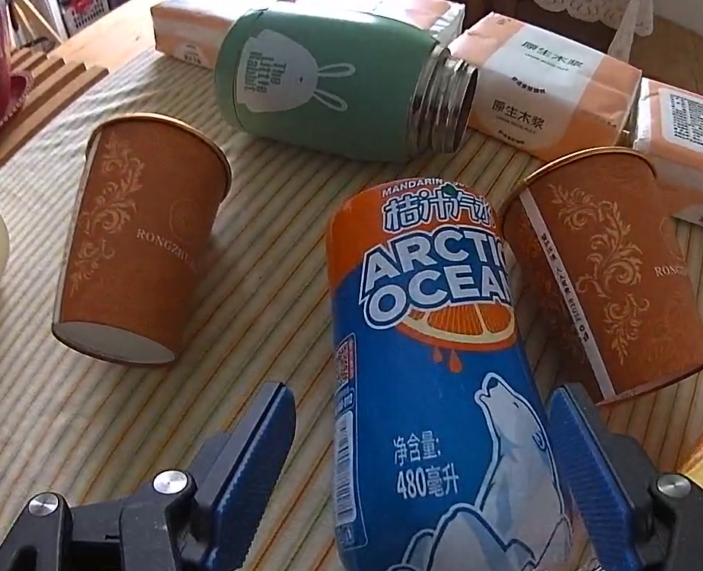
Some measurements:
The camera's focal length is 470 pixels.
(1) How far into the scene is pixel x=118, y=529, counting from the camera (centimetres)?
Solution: 7.0
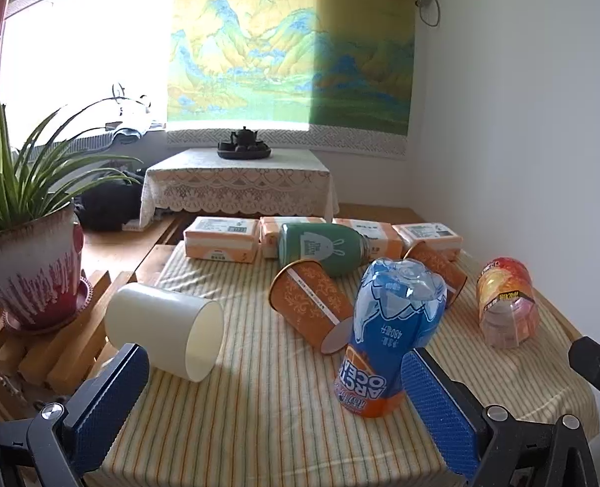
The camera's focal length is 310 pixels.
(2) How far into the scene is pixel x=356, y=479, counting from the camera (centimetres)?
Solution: 17.1
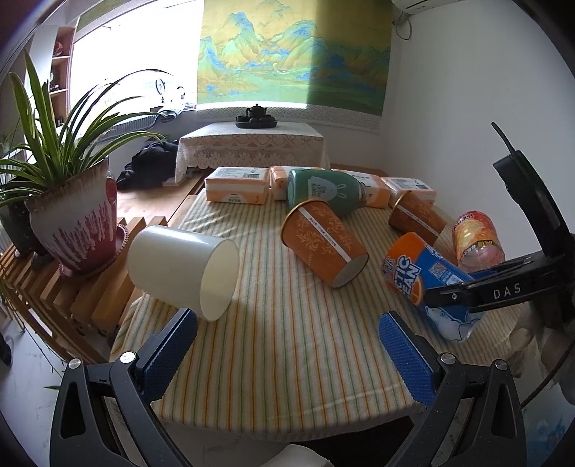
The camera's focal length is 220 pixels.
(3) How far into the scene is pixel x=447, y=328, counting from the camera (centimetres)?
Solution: 16.2
